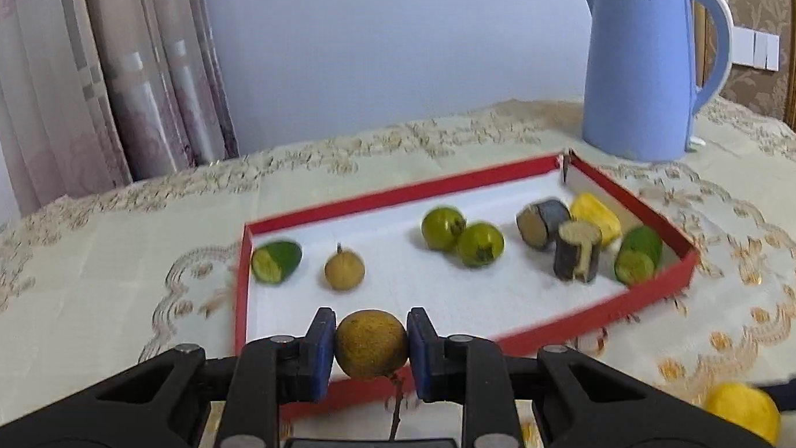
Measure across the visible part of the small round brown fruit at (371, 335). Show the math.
Actual span ≈ 2.3 cm
Opposite edges: (371, 309), (371, 378)
Span in the image = 378 - 309 = 69 px
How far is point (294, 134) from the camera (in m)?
1.289
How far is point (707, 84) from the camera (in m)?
0.404
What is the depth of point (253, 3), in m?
1.113
